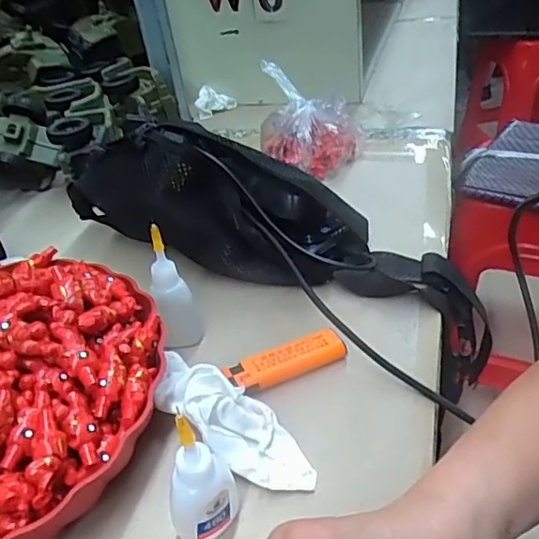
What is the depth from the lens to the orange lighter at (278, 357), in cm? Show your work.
Edges: (231, 382), (343, 341)
Physical span parallel to the image plane ≈ 7.7 cm
Span in the image = √((343 - 231)² + (382 - 341)²) = 119 px
Focal length ≈ 570 px
Depth = focal length × physical span / span in the image = 570 × 7.7 / 119 = 36.9 cm
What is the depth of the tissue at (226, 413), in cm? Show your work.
Edges: (165, 359), (316, 485)
Physical span parallel to the image plane ≈ 11.3 cm
Span in the image = √((316 - 165)² + (485 - 359)²) = 197 px
Depth = focal length × physical span / span in the image = 570 × 11.3 / 197 = 32.7 cm
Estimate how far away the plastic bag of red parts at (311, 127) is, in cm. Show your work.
Edges: (262, 60), (351, 160)
Physical span parallel to the image plane ≈ 14.3 cm
Span in the image = √((351 - 262)² + (160 - 60)²) = 134 px
Depth = focal length × physical span / span in the image = 570 × 14.3 / 134 = 60.8 cm
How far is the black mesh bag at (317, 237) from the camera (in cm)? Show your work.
Edges: (91, 151), (491, 331)
Physical span parallel to the image plane ≈ 35.5 cm
Span in the image = √((491 - 91)² + (331 - 151)²) = 439 px
Depth = focal length × physical span / span in the image = 570 × 35.5 / 439 = 46.1 cm
